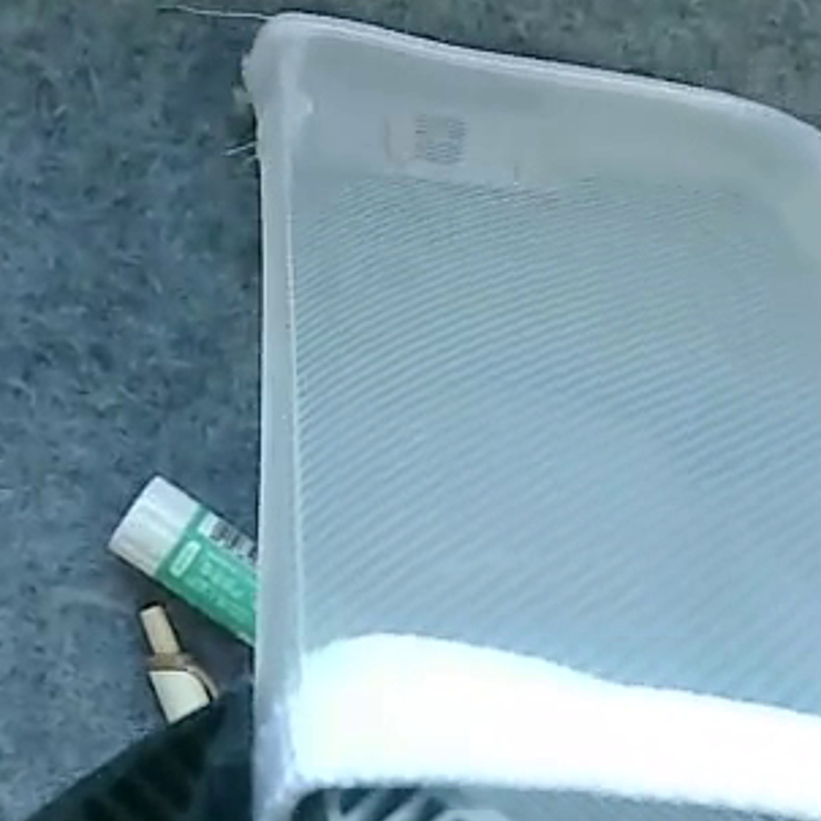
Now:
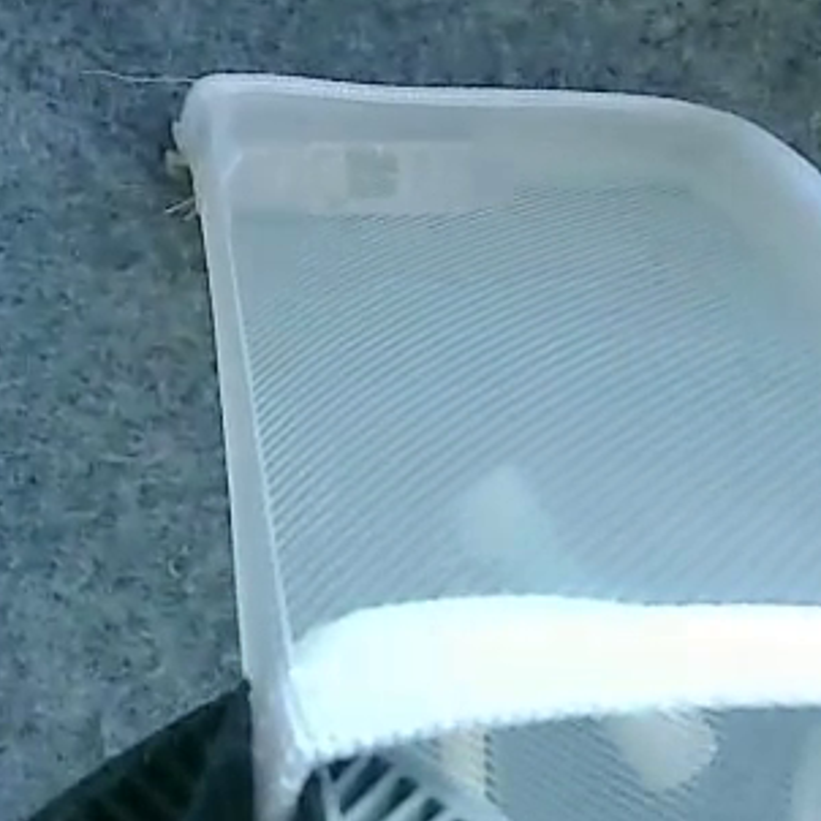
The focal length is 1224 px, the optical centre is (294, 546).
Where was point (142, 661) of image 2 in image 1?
out of view
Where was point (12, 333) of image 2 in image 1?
out of view
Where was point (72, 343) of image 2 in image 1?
out of view
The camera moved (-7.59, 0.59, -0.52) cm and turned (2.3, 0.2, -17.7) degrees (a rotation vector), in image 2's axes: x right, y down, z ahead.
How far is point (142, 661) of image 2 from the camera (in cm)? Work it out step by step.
Same point in image 1: out of view, so can't triangulate
Depth ≈ 29.0 cm
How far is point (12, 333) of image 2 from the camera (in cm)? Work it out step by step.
Same point in image 1: out of view, so can't triangulate
Depth ≈ 29.1 cm
